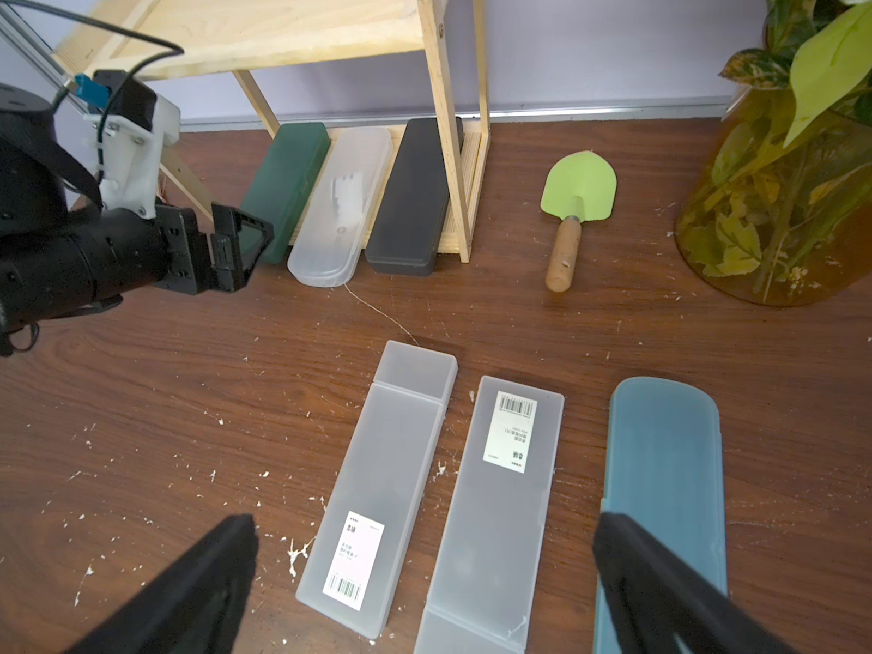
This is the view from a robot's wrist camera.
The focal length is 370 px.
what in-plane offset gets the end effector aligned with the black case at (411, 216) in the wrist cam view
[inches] Left: 0.1 inches / up: 0.5 inches.
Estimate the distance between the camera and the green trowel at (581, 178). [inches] Roughly 16.2 inches.
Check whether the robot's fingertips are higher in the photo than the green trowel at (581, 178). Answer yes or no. No.
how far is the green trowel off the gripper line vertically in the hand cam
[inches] Up: 1.7 inches.
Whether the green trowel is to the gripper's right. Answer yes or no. Yes.
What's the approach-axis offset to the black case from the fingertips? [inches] Roughly 13.5 inches.
